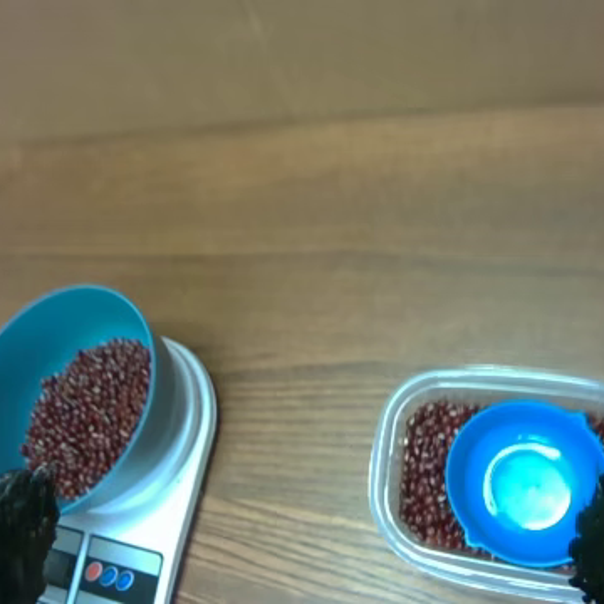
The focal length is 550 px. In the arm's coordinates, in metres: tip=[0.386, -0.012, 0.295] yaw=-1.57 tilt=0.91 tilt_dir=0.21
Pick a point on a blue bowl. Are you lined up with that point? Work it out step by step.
Blue bowl: pixel (525, 462)
Spot straight below the gripper: (442, 547)
Error right in the picture: about 0.054 m
Error up in the picture: about 0.049 m
Picture right, in the arm's axes = (cos(yaw), sin(yaw)) = (cos(-1.57), sin(-1.57)) = (0.001, -1.000)
Picture up, in the arm's axes = (-sin(yaw), cos(yaw)) = (1.000, 0.001)
Move = error right * picture right + error up * picture up = 0.054 * (0.001, -1.000) + 0.049 * (1.000, 0.001) = (0.049, -0.054) m
New position = tip + move = (0.386, -0.012) + (0.049, -0.054) = (0.435, -0.066) m
Distance to move = sqrt(0.049^2 + (-0.054)^2) = 0.073 m
Lined up (within 0.02 m)? 0.073 >= 0.02, so no
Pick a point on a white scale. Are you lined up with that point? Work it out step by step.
White scale: pixel (113, 564)
Spot straight below the gripper: (442, 547)
Error right in the picture: about -0.243 m
Error up in the picture: about -0.011 m
Picture right, in the arm's axes = (cos(yaw), sin(yaw)) = (cos(-1.57), sin(-1.57)) = (0.001, -1.000)
Picture up, in the arm's axes = (-sin(yaw), cos(yaw)) = (1.000, 0.001)
Move = error right * picture right + error up * picture up = -0.243 * (0.001, -1.000) + (-0.011) * (1.000, 0.001) = (-0.011, 0.243) m
New position = tip + move = (0.386, -0.012) + (-0.011, 0.243) = (0.375, 0.231) m
Distance to move = sqrt((-0.011)^2 + 0.243^2) = 0.243 m
Lined up (within 0.02 m)? 0.243 >= 0.02, so no
